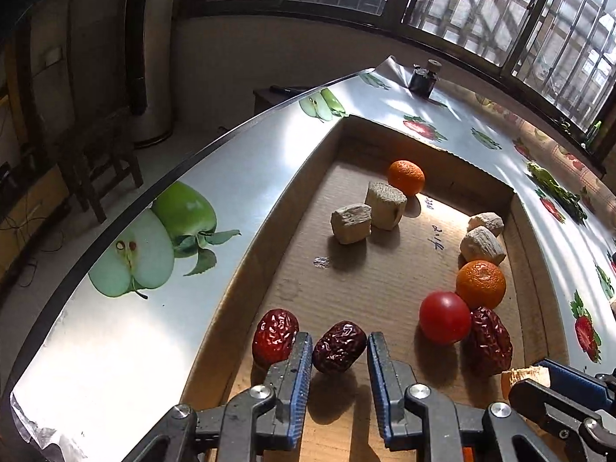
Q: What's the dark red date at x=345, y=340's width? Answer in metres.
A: 0.019 m
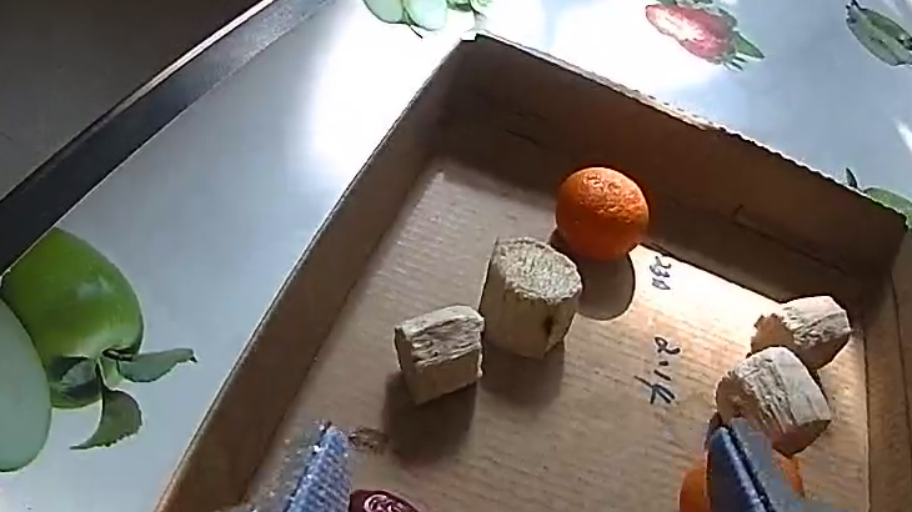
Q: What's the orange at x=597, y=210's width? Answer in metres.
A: 0.033 m
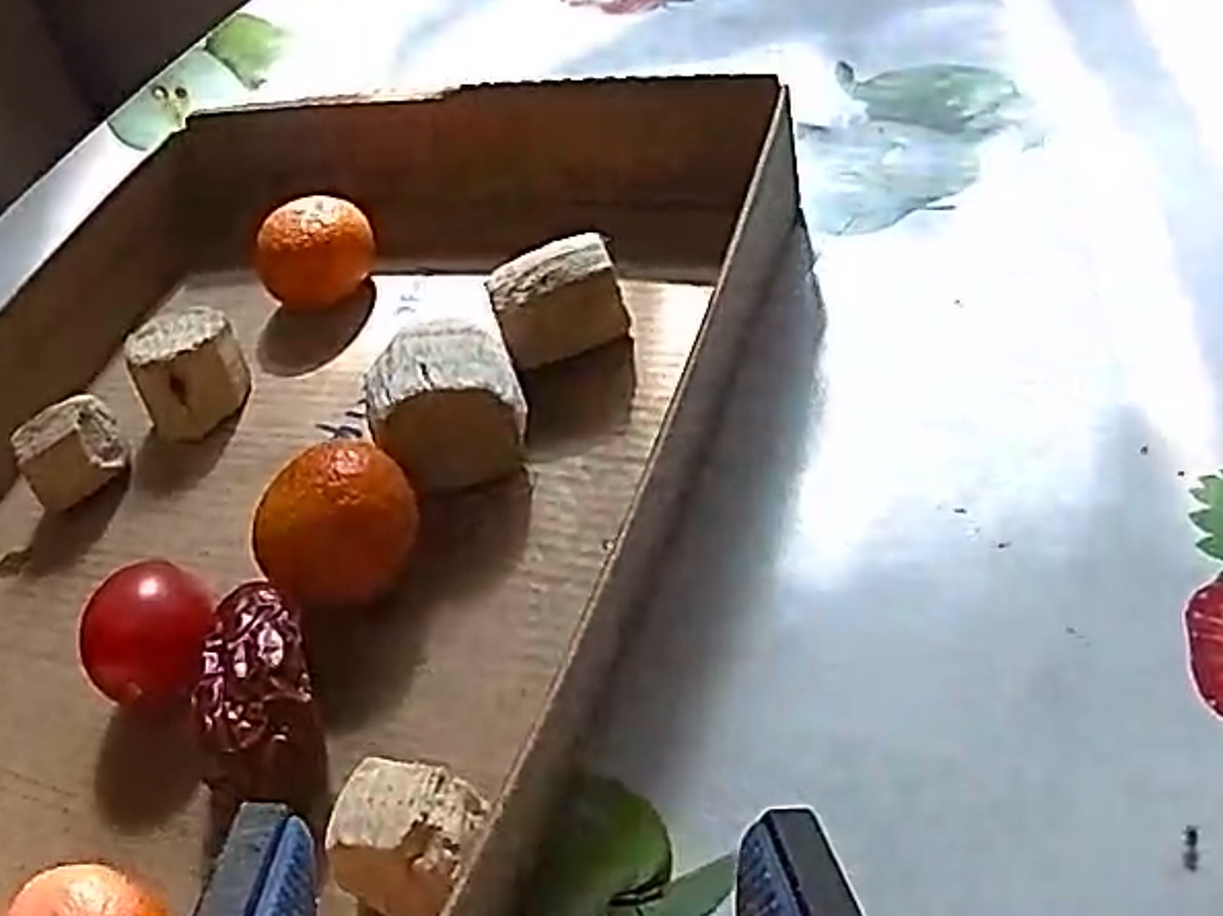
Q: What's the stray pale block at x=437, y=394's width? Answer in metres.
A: 0.033 m
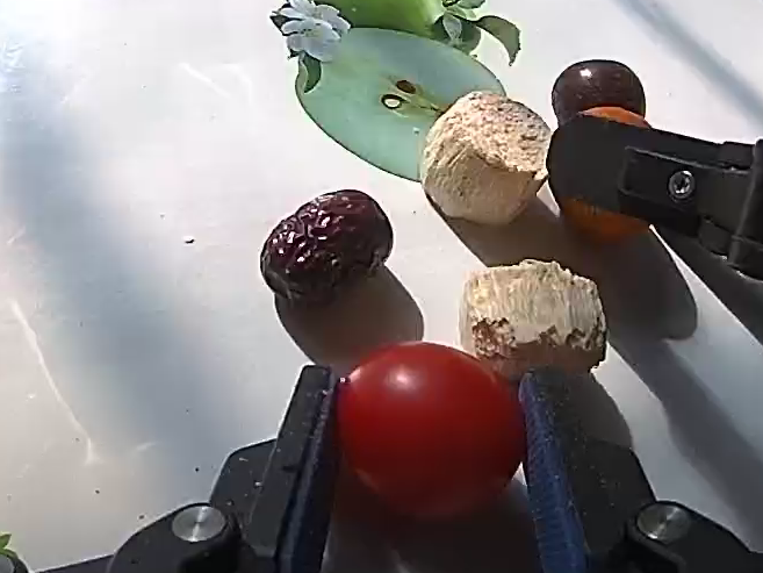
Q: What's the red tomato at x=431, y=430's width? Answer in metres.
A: 0.031 m
